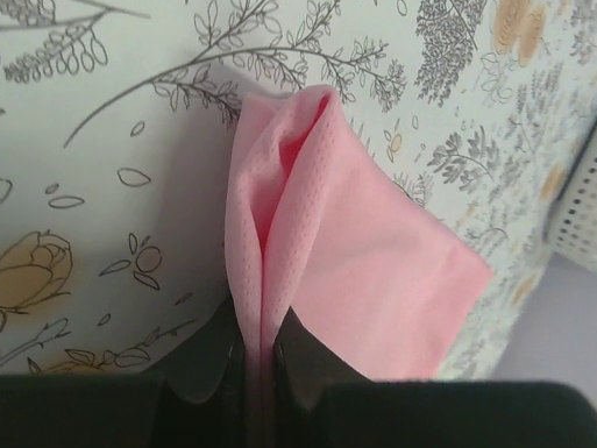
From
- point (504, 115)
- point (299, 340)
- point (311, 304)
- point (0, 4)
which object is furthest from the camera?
point (504, 115)

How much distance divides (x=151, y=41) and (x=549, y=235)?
1.737ft

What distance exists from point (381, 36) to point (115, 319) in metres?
0.121

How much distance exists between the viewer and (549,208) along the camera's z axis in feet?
1.641

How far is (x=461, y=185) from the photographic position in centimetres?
27.0

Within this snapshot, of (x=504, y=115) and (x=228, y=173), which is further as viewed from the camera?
(x=504, y=115)

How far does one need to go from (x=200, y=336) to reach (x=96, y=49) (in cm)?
6.3

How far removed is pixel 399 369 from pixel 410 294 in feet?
0.156

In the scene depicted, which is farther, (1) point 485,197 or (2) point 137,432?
(1) point 485,197

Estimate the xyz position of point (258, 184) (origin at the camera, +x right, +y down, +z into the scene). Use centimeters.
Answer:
(-1.0, -1.0, 11.8)

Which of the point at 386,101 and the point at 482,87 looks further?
the point at 482,87

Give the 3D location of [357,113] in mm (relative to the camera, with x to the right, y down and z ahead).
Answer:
(20, -38, 162)

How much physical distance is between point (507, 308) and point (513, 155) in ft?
0.967

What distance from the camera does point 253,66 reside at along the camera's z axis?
118 millimetres

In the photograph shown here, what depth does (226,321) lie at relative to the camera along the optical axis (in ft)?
0.360

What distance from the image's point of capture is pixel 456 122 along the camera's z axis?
23.0 cm

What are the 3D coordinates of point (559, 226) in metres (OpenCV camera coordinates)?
(0.276, 0.003, 0.505)

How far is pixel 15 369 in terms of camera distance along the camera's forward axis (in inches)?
3.81

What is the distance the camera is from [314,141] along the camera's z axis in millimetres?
123

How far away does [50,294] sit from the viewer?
9.7cm

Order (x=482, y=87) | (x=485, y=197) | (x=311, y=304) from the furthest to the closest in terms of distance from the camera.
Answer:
(x=485, y=197)
(x=482, y=87)
(x=311, y=304)

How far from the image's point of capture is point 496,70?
242 mm

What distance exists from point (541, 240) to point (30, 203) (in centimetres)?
56.1
